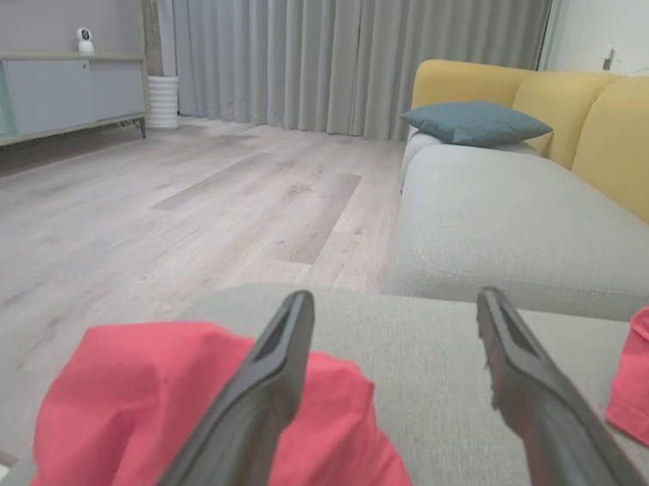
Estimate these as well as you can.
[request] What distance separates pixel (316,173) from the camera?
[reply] 2.43 meters.
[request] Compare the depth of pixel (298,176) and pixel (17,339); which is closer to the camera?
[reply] Pixel (17,339).
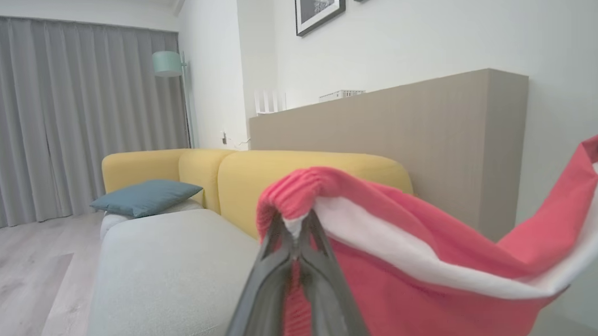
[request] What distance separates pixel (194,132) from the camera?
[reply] 3.25 meters.
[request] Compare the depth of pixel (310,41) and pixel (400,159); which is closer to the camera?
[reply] Pixel (400,159).
